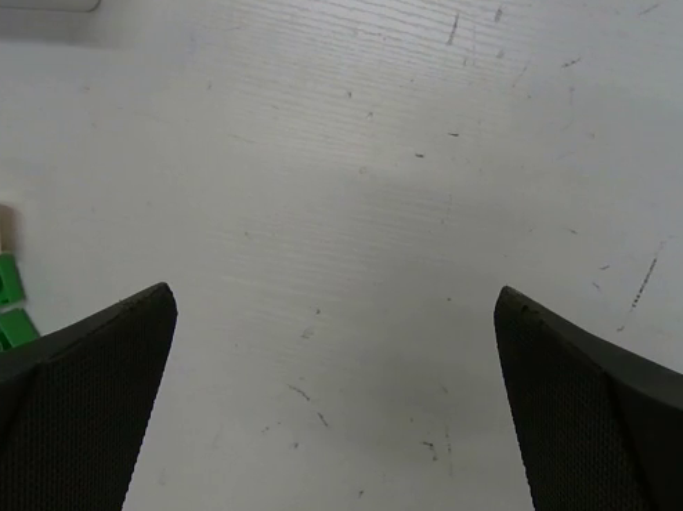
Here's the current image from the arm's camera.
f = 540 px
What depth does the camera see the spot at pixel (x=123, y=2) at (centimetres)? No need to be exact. about 31 centimetres
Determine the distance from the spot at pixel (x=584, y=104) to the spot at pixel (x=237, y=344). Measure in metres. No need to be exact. about 0.24 metres
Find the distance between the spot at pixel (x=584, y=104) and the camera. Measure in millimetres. about 282 millimetres
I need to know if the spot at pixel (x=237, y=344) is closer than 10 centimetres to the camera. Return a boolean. false
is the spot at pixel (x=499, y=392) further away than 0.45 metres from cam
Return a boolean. false
